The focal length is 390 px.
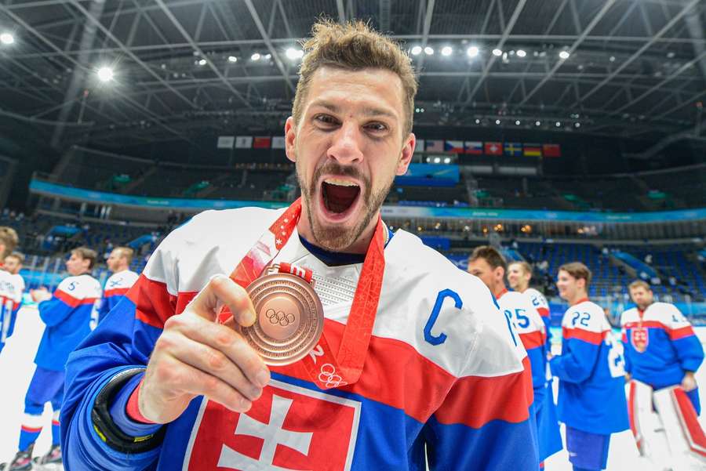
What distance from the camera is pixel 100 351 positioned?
36.0 inches

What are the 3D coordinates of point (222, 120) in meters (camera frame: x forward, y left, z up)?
(21.25, 7.18, 6.34)

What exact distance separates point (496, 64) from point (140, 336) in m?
18.4

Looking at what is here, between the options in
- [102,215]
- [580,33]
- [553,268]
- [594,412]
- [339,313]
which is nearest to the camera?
[339,313]

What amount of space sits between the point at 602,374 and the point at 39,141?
30.7 meters

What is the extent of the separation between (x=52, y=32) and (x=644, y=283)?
2014cm

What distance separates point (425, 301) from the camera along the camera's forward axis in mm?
1062

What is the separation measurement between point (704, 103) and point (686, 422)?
826 inches

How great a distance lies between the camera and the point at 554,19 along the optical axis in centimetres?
1328

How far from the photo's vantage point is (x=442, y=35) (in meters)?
13.6

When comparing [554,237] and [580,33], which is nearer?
[580,33]

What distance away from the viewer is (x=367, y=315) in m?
1.01

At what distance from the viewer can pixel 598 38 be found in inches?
538

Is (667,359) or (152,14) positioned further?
(152,14)

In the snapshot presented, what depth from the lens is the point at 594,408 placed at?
341 centimetres

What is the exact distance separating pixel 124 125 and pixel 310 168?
25858 mm

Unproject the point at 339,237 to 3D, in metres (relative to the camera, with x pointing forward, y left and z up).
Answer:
(1.06, 0.04, -0.01)

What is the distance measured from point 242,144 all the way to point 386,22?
17.5 meters

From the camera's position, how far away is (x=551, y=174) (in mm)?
26922

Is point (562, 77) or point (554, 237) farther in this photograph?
point (554, 237)

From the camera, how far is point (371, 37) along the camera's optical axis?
1158 mm

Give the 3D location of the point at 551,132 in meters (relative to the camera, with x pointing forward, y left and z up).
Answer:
(26.69, -13.67, 7.15)

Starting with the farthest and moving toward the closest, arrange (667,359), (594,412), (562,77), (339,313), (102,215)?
1. (102,215)
2. (562,77)
3. (667,359)
4. (594,412)
5. (339,313)
